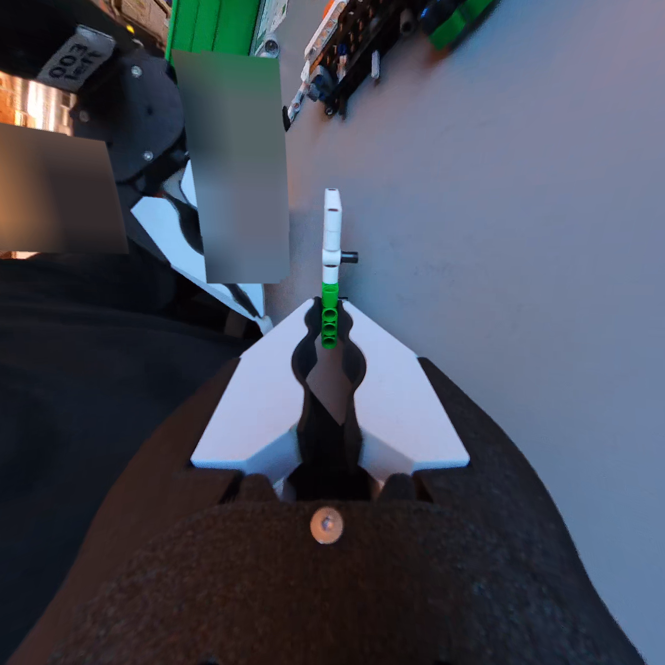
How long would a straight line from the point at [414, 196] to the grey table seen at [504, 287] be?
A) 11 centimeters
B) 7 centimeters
B
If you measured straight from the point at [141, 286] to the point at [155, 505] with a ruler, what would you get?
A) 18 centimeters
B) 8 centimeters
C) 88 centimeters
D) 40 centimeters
D
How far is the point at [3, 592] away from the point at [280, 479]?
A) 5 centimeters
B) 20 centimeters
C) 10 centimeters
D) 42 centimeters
B
